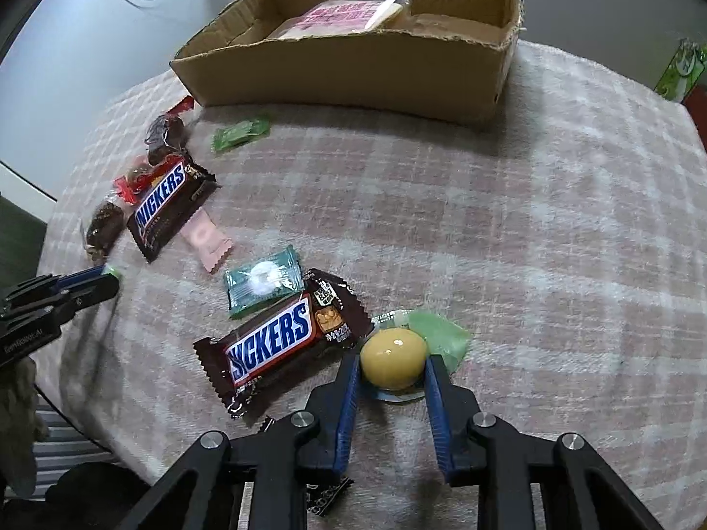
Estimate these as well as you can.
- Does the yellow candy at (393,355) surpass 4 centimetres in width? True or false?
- False.
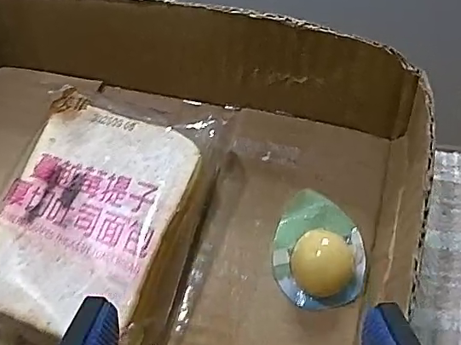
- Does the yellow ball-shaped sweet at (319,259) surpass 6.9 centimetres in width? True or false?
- False.
